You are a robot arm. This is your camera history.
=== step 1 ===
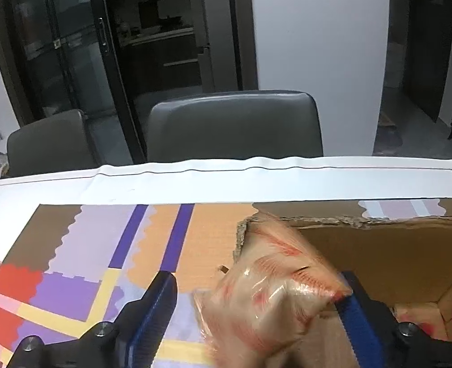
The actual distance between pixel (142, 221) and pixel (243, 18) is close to 38.1 inches.
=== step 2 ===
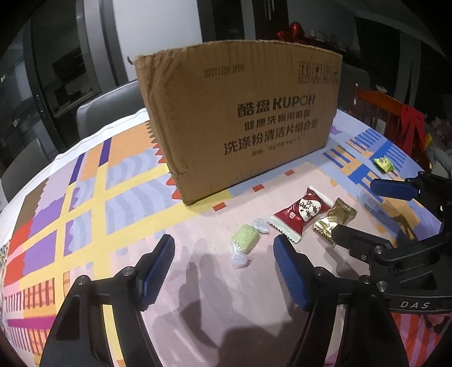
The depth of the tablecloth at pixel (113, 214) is 7.4 inches.
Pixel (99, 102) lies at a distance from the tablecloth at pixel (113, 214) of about 19.5 inches.
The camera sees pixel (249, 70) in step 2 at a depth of 4.4 inches.
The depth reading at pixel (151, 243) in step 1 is 15.7 inches.
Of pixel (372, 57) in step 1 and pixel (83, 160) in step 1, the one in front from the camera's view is pixel (83, 160) in step 1.
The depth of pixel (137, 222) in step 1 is 17.4 inches.
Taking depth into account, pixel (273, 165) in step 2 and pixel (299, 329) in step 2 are 7.0 inches apart.
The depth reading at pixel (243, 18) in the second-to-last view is 39.7 inches.
